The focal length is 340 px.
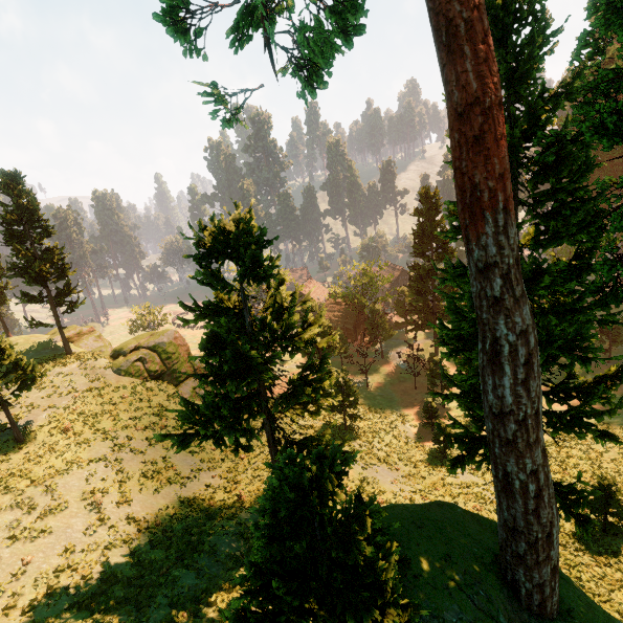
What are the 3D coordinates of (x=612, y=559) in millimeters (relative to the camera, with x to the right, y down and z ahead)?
(14556, 12053, 16109)

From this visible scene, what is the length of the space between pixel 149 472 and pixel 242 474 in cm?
629

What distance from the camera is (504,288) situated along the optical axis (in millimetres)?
7789

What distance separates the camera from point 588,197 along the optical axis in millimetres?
12496

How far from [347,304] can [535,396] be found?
158 ft

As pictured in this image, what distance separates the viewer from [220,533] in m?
16.9

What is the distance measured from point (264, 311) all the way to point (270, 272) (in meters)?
3.14

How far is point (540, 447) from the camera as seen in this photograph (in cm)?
824

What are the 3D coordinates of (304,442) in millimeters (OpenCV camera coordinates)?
(-377, 6671, 16915)

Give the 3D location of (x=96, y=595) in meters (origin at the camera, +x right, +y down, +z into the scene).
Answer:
(-8.94, 11.83, 13.78)

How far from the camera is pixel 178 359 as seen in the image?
3144cm

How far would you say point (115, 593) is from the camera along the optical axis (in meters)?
13.9

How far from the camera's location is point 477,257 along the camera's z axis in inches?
315

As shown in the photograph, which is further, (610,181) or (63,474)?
(63,474)

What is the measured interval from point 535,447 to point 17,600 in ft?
64.3

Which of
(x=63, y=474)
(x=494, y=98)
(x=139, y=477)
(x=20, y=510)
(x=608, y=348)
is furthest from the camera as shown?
(x=608, y=348)

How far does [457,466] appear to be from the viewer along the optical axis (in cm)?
1451

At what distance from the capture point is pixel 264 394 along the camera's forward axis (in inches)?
676

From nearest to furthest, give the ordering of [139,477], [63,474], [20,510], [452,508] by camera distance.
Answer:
[452,508], [20,510], [63,474], [139,477]

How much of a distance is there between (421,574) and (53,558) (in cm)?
1634

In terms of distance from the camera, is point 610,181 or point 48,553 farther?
point 48,553

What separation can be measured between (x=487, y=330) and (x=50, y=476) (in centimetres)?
2334

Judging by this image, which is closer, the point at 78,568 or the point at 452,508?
the point at 452,508
